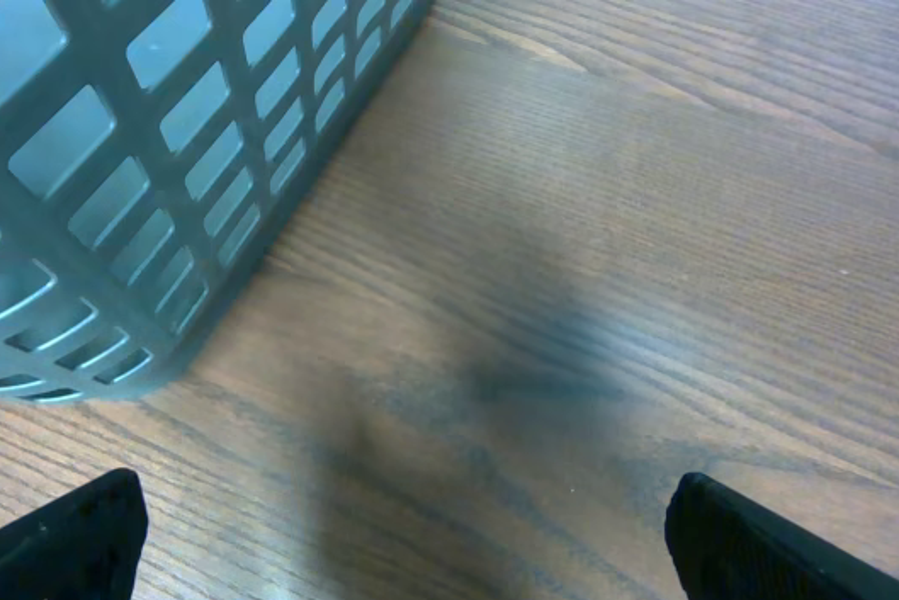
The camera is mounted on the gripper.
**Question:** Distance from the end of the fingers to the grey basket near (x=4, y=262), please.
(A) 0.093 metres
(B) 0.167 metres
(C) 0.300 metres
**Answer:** (A)

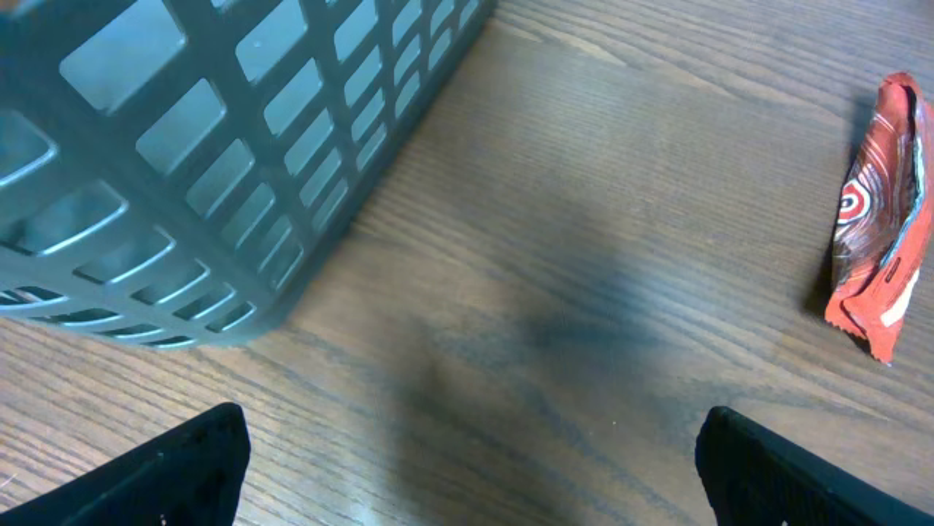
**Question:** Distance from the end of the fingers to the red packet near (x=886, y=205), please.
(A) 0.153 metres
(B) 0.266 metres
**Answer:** (B)

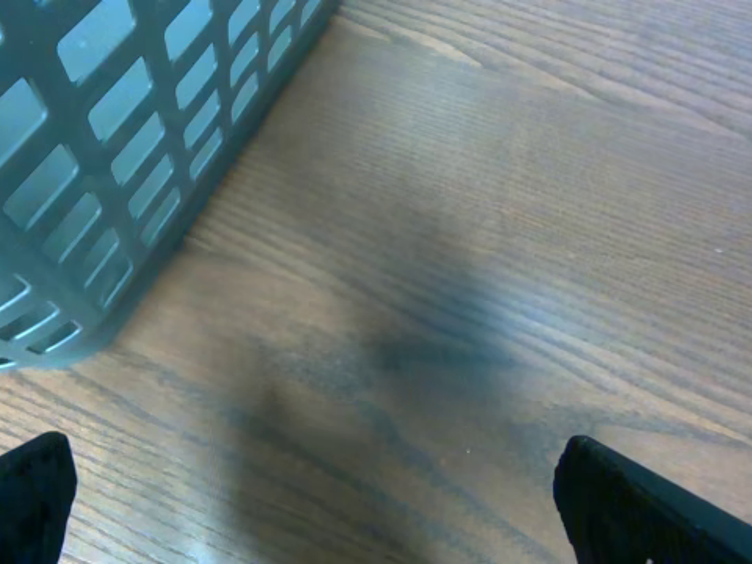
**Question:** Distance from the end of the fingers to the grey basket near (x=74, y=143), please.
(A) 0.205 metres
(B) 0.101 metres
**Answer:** (B)

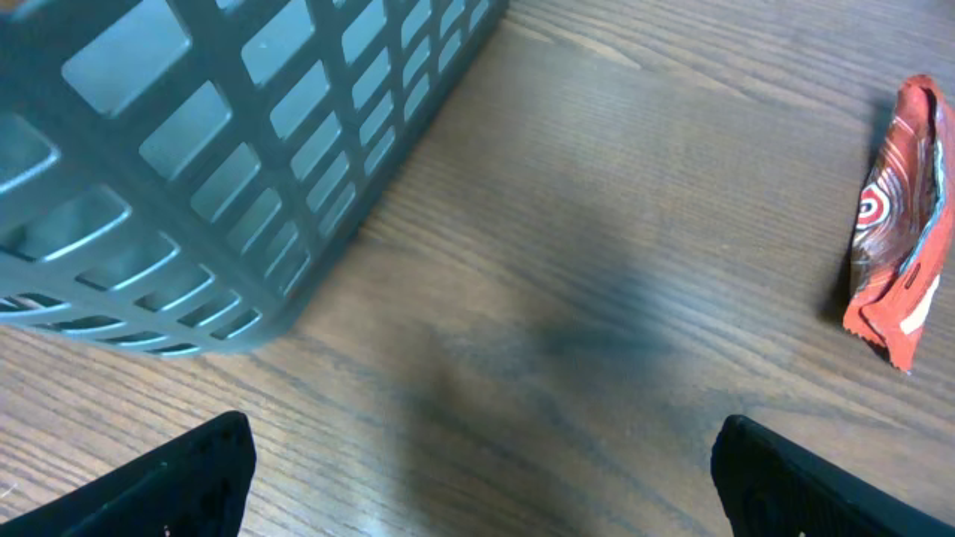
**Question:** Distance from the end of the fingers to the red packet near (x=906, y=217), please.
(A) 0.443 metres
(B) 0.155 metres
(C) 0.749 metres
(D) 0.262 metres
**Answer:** (D)

